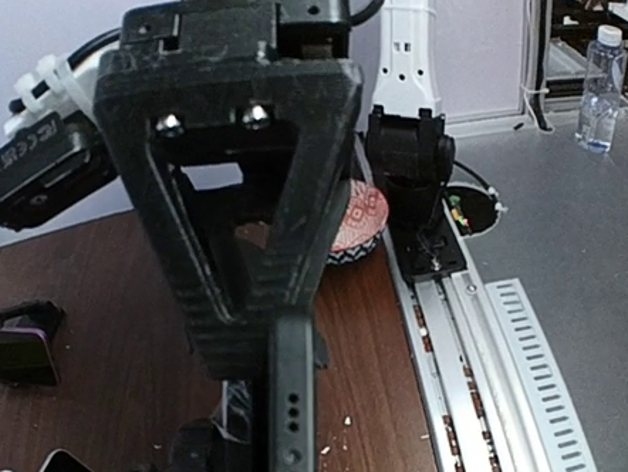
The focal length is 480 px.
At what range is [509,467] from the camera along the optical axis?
33.4 centimetres

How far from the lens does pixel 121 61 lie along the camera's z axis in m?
0.112

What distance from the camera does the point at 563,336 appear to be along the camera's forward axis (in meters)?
0.411

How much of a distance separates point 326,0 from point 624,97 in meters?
0.832

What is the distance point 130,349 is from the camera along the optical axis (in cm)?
49.3

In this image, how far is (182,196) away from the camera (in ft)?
0.406

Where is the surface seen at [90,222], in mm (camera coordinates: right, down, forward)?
(-348, -27, 691)

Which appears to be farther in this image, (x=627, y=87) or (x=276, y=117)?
(x=627, y=87)

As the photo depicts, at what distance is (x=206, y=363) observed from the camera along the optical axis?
112 mm

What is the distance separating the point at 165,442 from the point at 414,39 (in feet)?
1.445

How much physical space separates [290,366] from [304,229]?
0.042m

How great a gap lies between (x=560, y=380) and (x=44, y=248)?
72.0 cm

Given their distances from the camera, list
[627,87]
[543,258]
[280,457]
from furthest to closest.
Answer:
[627,87], [543,258], [280,457]

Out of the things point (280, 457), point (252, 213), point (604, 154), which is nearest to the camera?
point (280, 457)

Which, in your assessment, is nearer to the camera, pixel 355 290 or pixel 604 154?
pixel 355 290

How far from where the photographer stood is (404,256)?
0.512 metres

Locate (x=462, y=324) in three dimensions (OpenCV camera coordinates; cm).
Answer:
(14.5, 8.4, 44.5)

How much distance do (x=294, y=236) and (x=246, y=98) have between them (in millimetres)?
34

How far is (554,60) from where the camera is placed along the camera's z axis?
2.796 feet

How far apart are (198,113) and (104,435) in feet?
1.381

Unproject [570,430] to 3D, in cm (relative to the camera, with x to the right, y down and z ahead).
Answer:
(22.1, 15.8, 34.3)

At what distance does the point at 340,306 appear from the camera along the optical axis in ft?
1.607

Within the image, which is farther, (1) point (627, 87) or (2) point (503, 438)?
(1) point (627, 87)
